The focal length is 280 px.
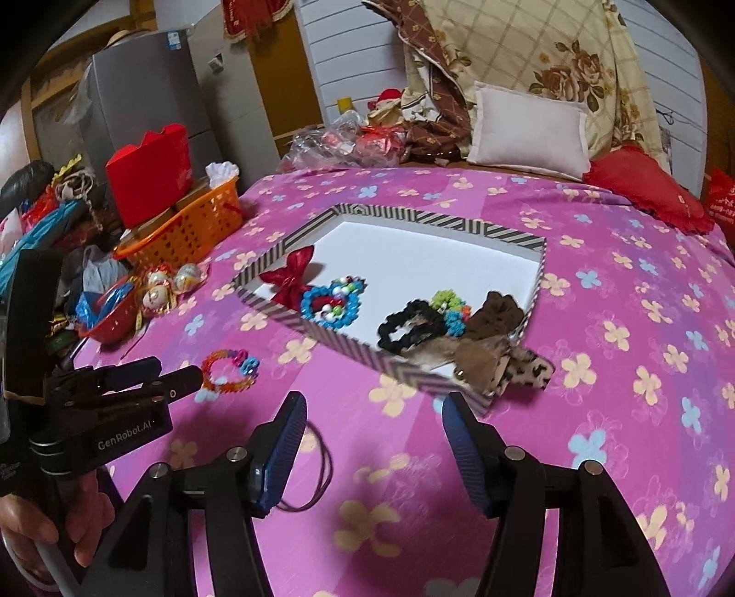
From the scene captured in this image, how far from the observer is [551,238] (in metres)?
0.34

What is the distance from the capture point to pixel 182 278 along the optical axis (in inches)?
15.35

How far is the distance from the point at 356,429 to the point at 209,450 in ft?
0.46

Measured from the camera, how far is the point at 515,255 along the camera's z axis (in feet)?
1.03

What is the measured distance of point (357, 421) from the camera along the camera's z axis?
0.21 meters

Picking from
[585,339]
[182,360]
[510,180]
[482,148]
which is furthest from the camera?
[482,148]

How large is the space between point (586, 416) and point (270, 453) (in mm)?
223

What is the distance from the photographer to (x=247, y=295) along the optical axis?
318mm

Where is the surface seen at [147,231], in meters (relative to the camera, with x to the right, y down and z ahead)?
(-0.421, -0.179, 0.391)

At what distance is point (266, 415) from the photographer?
9.00 inches

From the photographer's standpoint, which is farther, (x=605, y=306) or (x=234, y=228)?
(x=234, y=228)

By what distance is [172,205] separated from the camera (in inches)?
17.28

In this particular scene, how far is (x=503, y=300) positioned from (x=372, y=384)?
0.14m

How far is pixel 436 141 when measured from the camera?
730 mm

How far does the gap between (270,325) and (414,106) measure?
0.95 metres

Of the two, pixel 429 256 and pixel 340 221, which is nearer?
pixel 429 256

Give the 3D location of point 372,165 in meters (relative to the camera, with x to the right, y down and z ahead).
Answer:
(0.007, -0.511, 0.794)

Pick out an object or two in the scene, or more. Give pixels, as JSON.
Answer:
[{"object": "thin dark hair tie", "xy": [316, 473]}]
